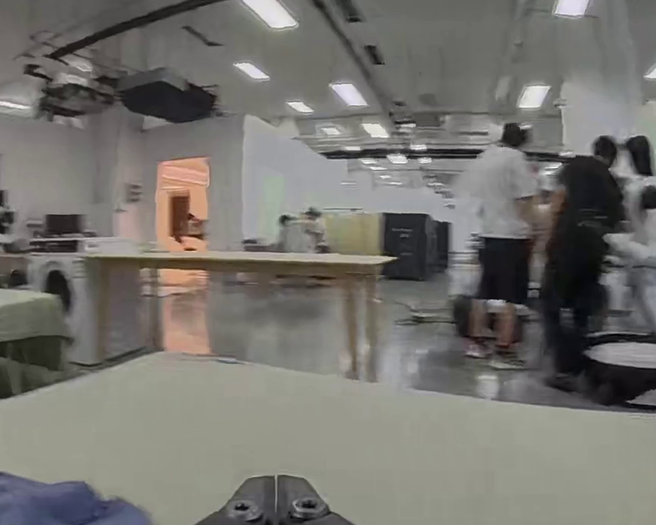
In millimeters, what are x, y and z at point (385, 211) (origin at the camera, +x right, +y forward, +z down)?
(1102, 8202, -976)

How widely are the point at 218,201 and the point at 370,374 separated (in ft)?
18.510

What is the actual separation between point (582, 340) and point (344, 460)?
2.193 metres

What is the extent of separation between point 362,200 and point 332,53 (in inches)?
112.67

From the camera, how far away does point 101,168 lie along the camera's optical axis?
7.306 meters

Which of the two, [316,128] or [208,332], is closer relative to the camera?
[208,332]

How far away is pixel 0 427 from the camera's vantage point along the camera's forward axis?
655 mm

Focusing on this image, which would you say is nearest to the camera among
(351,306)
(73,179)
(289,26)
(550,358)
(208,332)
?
(351,306)

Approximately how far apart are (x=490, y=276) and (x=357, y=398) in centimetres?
231.5

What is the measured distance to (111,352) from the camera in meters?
2.542

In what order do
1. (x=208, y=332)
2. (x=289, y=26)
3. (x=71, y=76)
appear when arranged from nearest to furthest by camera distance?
(x=208, y=332)
(x=289, y=26)
(x=71, y=76)

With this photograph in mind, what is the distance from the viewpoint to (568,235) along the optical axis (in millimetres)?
2217

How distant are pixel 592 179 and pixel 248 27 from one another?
6.850 meters

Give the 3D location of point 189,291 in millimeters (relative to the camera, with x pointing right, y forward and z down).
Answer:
(-2247, 6742, 454)

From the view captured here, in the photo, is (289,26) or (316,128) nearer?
(289,26)

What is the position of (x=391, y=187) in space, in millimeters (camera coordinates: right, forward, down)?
(1225, 8180, -1444)

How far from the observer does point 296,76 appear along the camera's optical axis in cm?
812.1

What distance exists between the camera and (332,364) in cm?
310.1

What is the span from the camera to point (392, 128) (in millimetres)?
8439

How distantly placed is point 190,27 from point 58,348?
7.386 meters

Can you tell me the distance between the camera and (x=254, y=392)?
3.334 feet

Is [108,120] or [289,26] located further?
[108,120]

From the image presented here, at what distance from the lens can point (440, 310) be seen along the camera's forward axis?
15.896 feet
